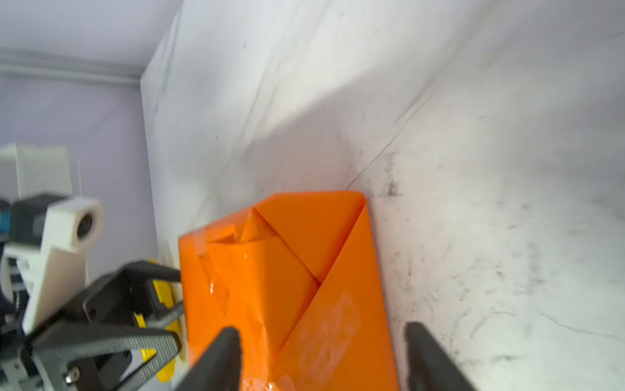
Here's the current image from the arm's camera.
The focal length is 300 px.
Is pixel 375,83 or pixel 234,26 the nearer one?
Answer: Pixel 375,83
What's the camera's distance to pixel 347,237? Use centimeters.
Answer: About 16.8 cm
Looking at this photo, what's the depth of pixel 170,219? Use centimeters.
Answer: About 54.4 cm
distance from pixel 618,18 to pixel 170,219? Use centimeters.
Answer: About 57.9 cm
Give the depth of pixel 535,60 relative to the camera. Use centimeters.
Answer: About 11.1 cm
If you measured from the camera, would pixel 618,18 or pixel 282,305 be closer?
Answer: Pixel 618,18
